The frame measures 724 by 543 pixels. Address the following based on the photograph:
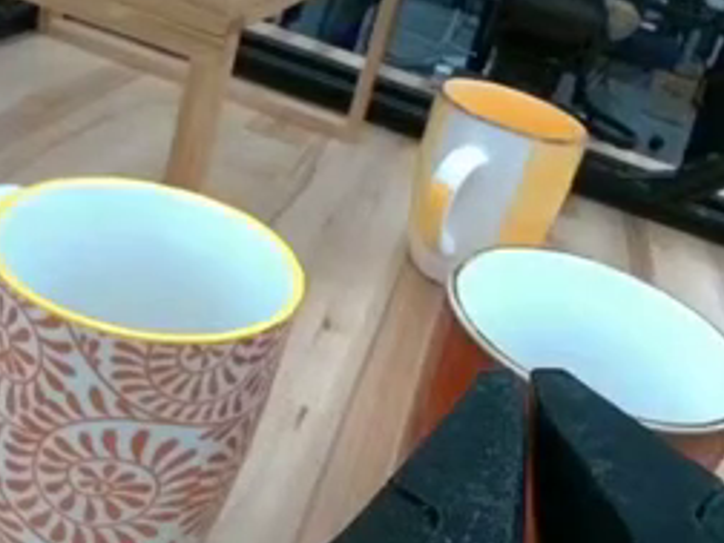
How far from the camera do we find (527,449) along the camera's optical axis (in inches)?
3.36

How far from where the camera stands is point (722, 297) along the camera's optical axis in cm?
65.5

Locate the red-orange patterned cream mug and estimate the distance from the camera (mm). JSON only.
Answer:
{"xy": [127, 418], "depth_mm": 239}

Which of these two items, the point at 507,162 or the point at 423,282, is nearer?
the point at 507,162

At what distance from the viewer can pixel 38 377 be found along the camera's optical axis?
237mm

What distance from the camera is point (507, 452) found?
0.264 feet

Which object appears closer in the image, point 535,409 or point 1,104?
point 535,409

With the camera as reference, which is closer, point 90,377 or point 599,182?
point 90,377

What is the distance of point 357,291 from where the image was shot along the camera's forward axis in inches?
20.13

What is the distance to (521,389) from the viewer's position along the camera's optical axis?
9.8 cm

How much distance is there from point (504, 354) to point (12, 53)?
551 millimetres

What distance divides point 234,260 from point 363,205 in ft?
1.091

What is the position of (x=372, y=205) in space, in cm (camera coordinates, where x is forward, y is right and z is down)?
(62.1, 0.8, -4.4)

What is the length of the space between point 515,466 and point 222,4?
0.253m

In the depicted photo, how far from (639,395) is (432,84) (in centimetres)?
62.9

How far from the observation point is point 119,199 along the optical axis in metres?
0.292

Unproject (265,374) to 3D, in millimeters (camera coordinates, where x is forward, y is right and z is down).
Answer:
(264, -26, 29)

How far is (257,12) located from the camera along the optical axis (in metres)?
0.324
